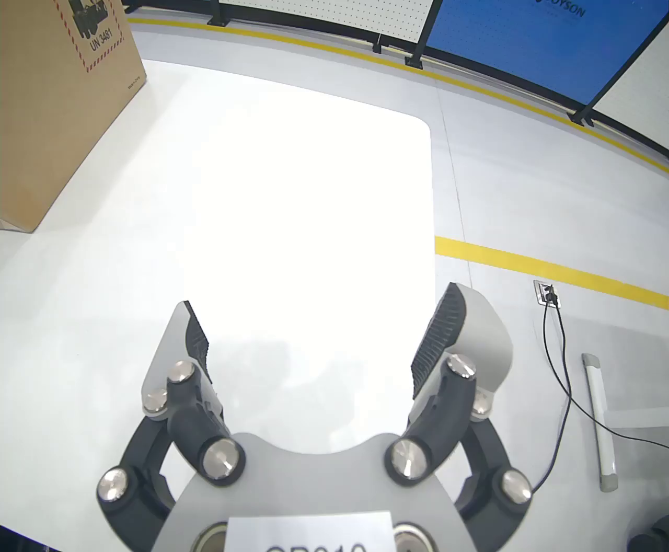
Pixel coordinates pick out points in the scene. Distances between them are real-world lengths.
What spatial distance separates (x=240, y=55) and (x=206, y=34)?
38.7 cm

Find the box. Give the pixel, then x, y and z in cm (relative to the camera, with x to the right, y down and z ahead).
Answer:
(63,104), at (-28.4, -18.4, 23.9)

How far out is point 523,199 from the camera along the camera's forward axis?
1.348m

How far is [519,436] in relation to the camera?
0.781 metres

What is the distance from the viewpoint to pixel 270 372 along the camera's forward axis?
8.60 inches

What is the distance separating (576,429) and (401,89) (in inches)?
79.08

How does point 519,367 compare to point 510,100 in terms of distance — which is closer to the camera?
point 519,367

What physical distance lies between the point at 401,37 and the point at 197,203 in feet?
7.532

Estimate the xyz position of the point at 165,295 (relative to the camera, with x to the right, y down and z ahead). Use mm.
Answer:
(-152, 19, 232)

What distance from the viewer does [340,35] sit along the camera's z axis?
69.93 inches

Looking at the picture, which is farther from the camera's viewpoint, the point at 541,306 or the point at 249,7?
the point at 249,7

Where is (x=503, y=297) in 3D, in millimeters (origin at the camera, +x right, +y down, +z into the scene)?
(726, 93, 1037)

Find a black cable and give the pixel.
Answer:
(566, 389)

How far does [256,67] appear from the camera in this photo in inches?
60.26

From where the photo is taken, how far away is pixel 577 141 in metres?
1.744

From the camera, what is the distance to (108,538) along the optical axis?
0.156 meters

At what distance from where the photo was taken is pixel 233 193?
291 mm

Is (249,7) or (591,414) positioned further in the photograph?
(249,7)

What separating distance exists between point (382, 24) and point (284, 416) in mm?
2443
